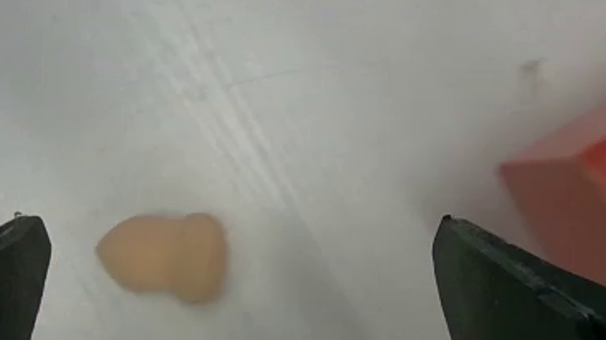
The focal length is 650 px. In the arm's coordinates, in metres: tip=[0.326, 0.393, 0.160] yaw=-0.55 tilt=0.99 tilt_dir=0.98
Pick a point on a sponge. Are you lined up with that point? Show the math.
Sponge: at (164, 255)
Where the gripper would land, going straight down: (223, 226)
Error right in the image ≈ -0.025 m
Error up in the image ≈ -0.012 m
Image right, in the arm's axes = (cos(yaw), sin(yaw)) = (cos(-0.55), sin(-0.55)) = (0.853, -0.523)
Image up, in the arm's axes = (-sin(yaw), cos(yaw)) = (0.523, 0.853)
Move = error right × image right + error up × image up = -0.025 × (0.853, -0.523) + (-0.012) × (0.523, 0.853) = (-0.028, 0.003) m
New position = tip + move = (0.326, 0.393) + (-0.028, 0.003) = (0.298, 0.396) m
Length of the move = √((-0.028)² + 0.003²) = 0.028 m
Lined up (within 0.02 m)? 0.028 ≥ 0.02, so no
